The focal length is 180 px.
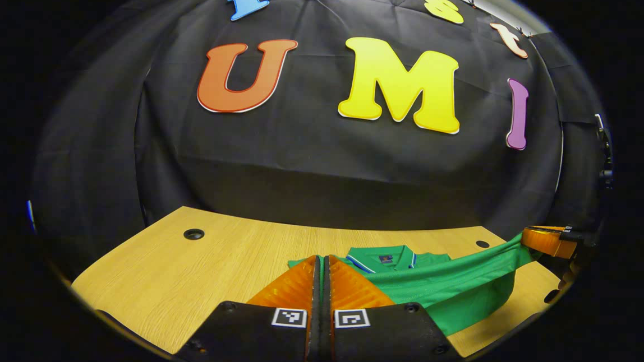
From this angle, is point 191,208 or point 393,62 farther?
point 191,208

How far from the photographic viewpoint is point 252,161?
40.7cm

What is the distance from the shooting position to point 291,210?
439mm

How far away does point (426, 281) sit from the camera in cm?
24.2

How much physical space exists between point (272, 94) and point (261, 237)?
38.6 cm

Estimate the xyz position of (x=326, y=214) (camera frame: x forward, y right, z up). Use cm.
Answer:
(43.9, 1.0, -9.6)

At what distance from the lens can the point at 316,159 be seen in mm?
403

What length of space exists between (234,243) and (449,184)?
567 millimetres

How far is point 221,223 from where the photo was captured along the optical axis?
40.6 centimetres

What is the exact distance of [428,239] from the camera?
409 millimetres

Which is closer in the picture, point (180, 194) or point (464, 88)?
point (464, 88)

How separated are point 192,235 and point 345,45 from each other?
66.6 centimetres

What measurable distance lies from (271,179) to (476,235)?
0.662 m

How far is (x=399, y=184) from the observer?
0.410 m

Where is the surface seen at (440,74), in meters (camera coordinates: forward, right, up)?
(0.335, 0.326, 0.341)

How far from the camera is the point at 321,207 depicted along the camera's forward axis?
433mm

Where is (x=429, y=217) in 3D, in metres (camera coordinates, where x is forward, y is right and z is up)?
(0.439, 0.306, -0.121)

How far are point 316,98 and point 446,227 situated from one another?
1.838 feet

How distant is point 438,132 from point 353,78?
10.49 inches

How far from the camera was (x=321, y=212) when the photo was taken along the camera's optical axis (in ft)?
1.436
